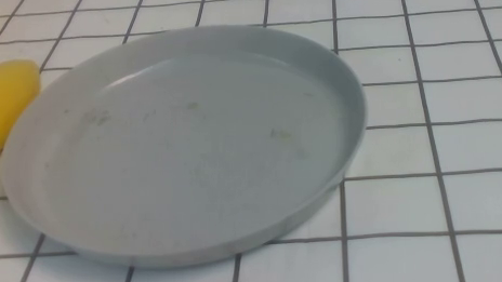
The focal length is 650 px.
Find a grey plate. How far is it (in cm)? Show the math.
Position in the image: (187, 147)
Edges: (2, 184), (366, 111)
Size in the image = √((366 - 2)² + (184 - 111)²) = 371 px
Actual size ≈ 17.8 cm
Depth = focal length × actual size / size in the image = 650 × 17.8 / 371 = 31.2 cm
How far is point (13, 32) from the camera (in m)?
0.447
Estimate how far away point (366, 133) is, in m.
0.336
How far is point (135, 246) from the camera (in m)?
0.287
